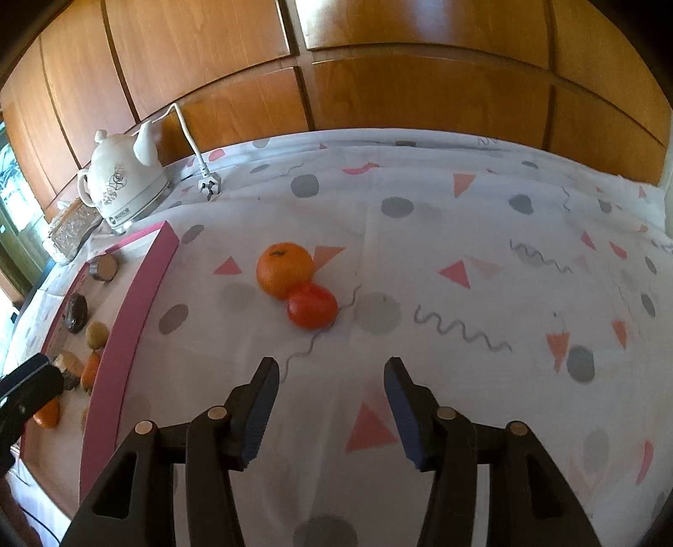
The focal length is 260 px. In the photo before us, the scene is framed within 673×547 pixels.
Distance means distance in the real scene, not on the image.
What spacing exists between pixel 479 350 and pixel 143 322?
0.254 metres

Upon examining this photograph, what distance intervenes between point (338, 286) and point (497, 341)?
0.114 metres

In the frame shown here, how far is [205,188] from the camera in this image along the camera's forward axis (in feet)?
1.026

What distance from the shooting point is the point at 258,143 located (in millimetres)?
346

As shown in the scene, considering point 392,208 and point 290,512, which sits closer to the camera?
point 290,512

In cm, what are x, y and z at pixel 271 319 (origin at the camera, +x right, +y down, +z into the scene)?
(-3.9, 1.8, 16.9)

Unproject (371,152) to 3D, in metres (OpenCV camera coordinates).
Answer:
(0.054, -0.188, 0.306)

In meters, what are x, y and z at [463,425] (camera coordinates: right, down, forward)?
(0.043, 0.043, 0.068)

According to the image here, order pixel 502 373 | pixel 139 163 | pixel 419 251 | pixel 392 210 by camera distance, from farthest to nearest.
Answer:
pixel 139 163 > pixel 392 210 > pixel 419 251 > pixel 502 373

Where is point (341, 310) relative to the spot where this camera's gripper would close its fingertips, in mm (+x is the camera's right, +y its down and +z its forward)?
(6, -25, 39)

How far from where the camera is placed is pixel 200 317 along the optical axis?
0.581 ft

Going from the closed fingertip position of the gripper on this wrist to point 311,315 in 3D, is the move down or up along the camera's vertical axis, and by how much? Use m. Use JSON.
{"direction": "up", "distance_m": 0.023}

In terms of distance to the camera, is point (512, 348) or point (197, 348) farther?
point (197, 348)

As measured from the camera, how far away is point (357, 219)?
0.224 m

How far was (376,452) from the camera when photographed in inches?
4.28

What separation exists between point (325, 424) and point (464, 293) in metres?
0.123

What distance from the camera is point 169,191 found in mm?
388

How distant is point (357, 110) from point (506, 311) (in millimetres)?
339

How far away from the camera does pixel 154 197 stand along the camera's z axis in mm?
355

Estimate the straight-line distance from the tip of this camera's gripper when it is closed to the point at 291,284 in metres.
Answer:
0.059

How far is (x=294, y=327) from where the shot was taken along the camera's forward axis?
6.41 inches

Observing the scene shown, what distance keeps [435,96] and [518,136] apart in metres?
0.147

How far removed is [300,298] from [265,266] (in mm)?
33

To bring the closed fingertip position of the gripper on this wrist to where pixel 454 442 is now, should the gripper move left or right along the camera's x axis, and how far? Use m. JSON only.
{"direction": "right", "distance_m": 0.036}

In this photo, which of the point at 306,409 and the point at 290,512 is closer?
the point at 290,512

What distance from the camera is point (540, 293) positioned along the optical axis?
14.8cm

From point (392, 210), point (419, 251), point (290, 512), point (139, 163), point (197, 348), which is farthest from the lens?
point (139, 163)
